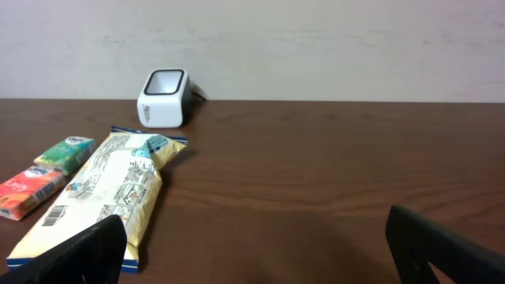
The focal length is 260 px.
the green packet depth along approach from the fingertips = 10.6 in.
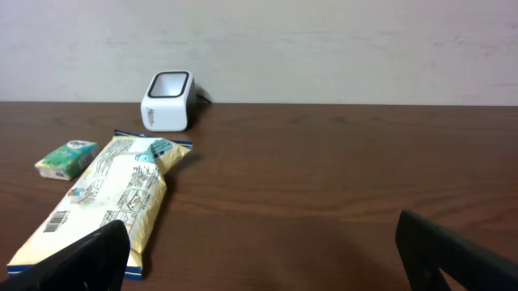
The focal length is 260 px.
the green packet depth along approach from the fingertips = 10.1 in.
